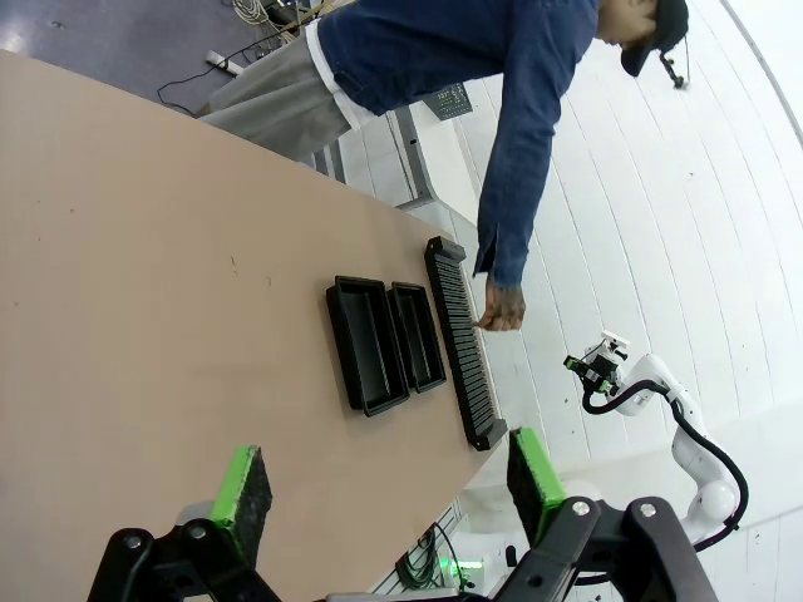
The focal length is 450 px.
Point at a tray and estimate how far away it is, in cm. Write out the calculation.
Location: (366, 391)
Opposite edges: (352, 277), (382, 410)
Size in the image = sqrt((382 - 352)^2 + (410 - 277)^2) = 136 px
True size ≈ 18.9 cm
Distance = focal length * true size / size in the image = 450 * 18.9 / 136 = 62.5 cm
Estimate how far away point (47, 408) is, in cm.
23.9
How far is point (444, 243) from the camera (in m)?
1.010
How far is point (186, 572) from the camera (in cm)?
8.4
